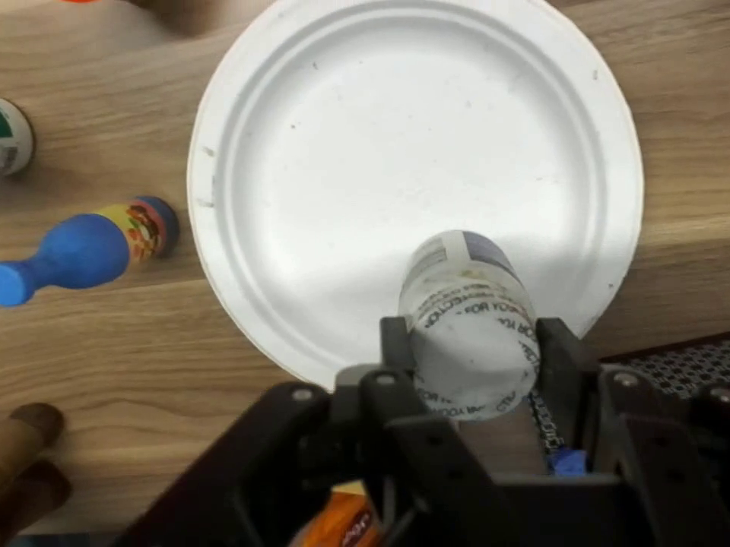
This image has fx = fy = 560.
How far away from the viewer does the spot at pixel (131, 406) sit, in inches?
about 13.8 in
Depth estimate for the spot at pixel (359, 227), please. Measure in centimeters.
about 29.3 cm
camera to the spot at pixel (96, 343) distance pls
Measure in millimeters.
about 340 mm
